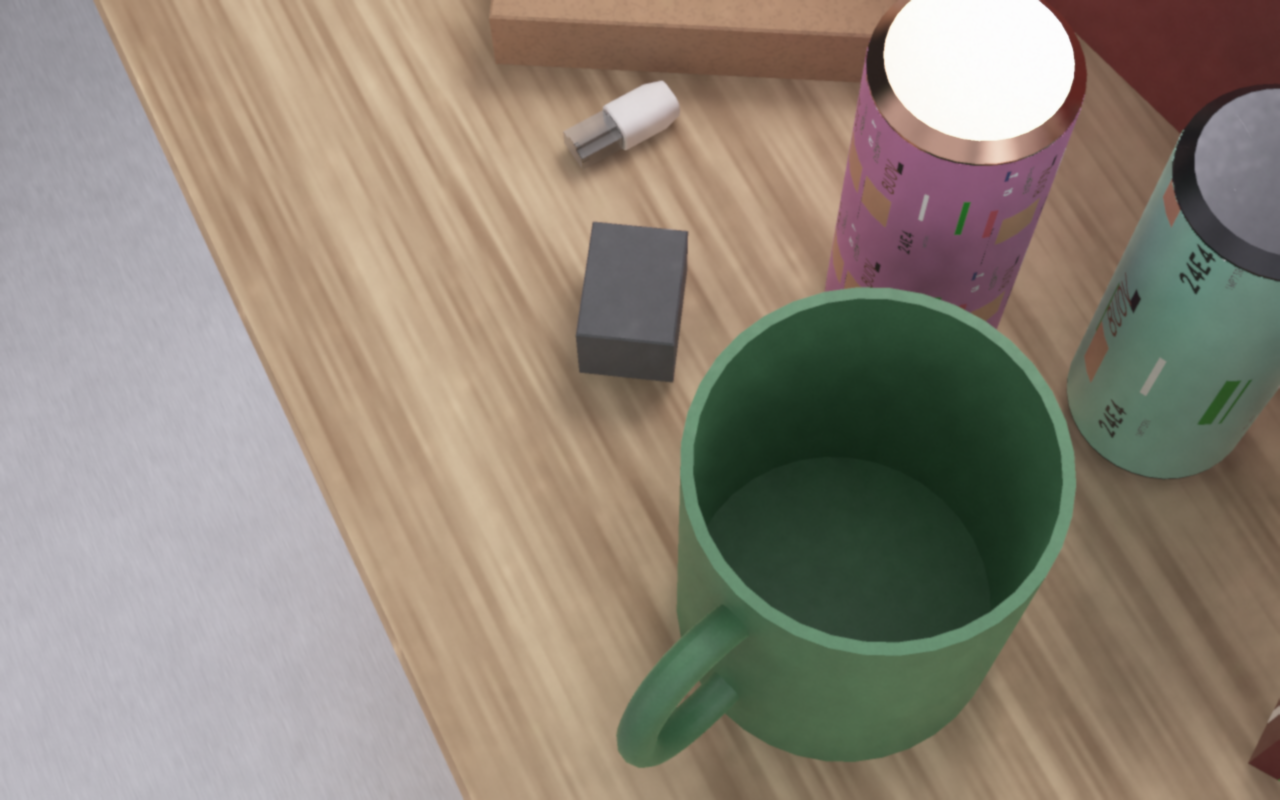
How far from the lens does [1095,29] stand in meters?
0.600

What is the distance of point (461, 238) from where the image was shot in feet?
1.912

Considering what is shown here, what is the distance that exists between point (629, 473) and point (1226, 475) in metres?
0.174

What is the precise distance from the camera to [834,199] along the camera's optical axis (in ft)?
1.926

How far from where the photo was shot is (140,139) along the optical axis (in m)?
1.688

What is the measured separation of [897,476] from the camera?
0.546m

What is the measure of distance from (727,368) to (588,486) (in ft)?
0.366

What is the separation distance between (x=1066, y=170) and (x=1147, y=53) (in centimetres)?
4.3

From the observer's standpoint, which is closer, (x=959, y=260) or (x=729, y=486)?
(x=959, y=260)

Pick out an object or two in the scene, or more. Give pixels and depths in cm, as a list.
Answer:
- block (632, 301): 54.3 cm
- can (955, 148): 44.1 cm

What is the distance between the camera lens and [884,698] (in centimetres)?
45.4

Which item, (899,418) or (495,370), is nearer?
(899,418)

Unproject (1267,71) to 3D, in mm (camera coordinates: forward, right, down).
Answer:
(540, 180, -94)

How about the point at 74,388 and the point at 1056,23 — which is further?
the point at 74,388

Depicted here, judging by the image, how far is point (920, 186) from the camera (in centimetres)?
45.8

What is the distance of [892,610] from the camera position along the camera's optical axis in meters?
0.530

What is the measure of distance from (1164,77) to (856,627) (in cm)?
20.1

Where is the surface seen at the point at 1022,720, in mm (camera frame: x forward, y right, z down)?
(521, 106, 89)
